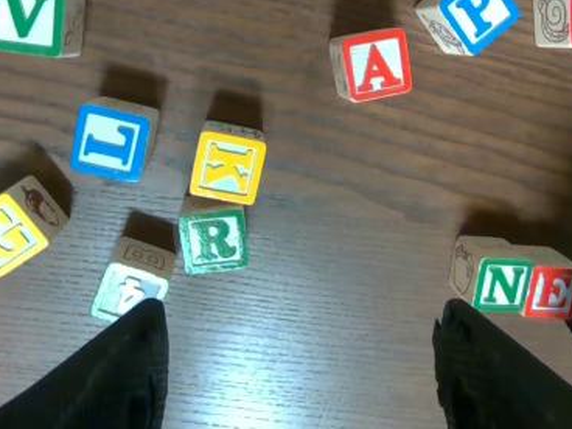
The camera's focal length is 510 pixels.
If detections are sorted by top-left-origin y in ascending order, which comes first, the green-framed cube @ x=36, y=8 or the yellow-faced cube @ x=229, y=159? The green-framed cube
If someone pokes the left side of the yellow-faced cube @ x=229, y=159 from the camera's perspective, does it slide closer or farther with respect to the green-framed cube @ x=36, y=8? Farther
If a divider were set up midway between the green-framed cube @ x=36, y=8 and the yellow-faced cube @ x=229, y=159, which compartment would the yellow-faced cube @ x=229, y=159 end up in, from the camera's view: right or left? Right
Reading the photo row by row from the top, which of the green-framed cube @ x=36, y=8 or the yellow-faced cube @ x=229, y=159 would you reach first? The green-framed cube
